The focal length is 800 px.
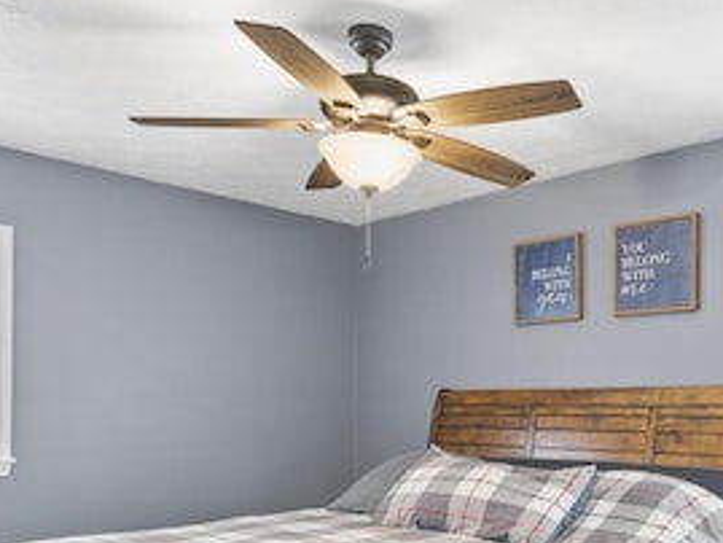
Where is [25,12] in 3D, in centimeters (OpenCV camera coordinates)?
(-94, -73, 271)

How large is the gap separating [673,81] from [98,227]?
276 centimetres

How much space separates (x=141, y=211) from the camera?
4.37 m

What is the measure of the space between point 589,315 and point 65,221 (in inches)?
98.3

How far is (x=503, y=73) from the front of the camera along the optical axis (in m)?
2.88

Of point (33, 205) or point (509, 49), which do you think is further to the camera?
point (33, 205)

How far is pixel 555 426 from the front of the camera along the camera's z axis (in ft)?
12.3

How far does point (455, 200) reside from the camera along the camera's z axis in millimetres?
4559

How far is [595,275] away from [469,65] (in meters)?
1.42

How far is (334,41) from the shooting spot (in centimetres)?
273

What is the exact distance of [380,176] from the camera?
8.33 ft

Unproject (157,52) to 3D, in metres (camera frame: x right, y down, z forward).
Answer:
(-0.63, -0.69, 2.92)

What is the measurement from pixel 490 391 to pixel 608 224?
1.08 m

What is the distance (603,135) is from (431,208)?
4.88ft

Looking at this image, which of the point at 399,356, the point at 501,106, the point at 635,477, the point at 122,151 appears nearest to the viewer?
the point at 501,106

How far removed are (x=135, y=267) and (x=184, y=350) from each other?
0.48 m

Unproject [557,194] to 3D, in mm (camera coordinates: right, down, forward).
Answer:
(999, -382, 4046)

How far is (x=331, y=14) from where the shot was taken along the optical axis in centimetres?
256

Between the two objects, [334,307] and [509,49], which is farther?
[334,307]

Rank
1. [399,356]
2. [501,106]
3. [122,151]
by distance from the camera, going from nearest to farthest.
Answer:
[501,106] → [122,151] → [399,356]

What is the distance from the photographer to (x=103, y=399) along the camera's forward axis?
4.12m

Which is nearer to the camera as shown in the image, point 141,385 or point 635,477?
point 635,477

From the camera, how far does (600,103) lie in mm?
3080
